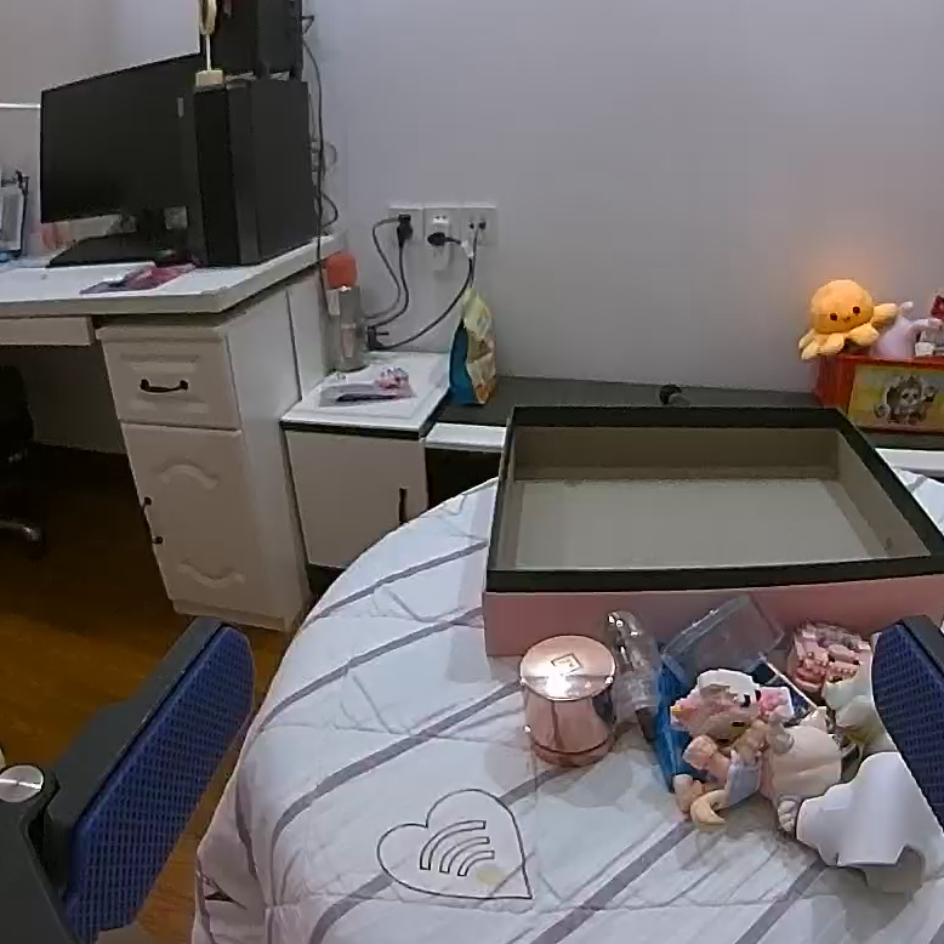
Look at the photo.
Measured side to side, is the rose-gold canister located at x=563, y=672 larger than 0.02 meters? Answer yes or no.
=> yes
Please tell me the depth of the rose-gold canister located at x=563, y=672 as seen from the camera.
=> 0.335 meters
